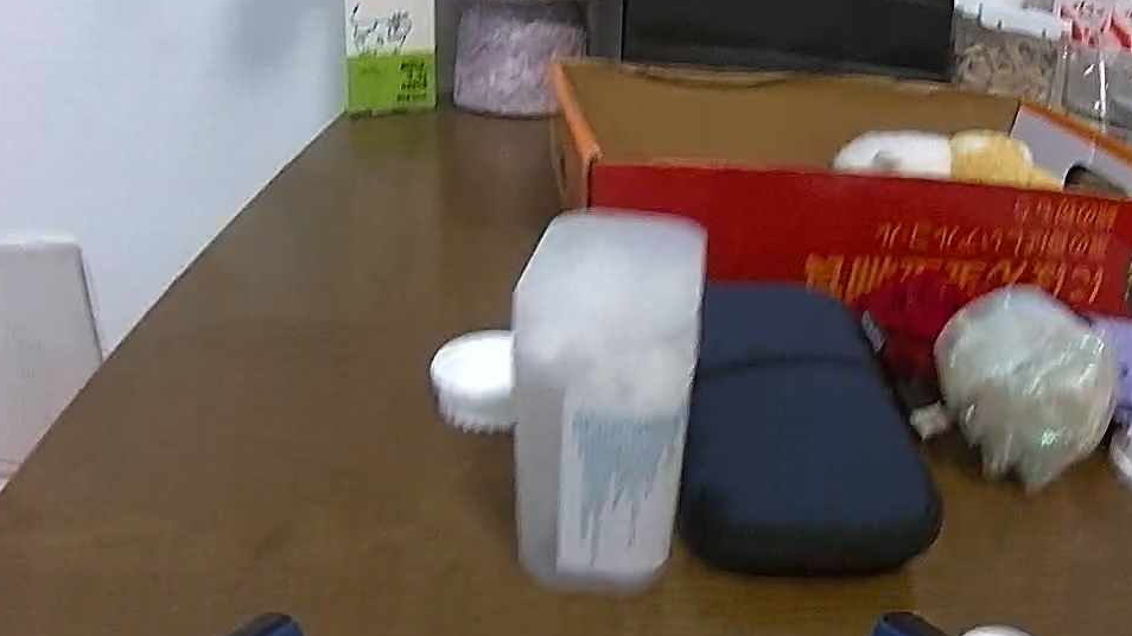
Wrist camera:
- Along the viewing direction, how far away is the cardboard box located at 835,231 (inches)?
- I'd say 13.3 inches.
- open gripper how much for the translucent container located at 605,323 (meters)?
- Probably around 0.040 meters.
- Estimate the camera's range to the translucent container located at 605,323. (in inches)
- 7.7 inches or so.
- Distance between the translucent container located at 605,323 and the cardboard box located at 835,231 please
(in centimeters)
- approx 17.7 centimeters
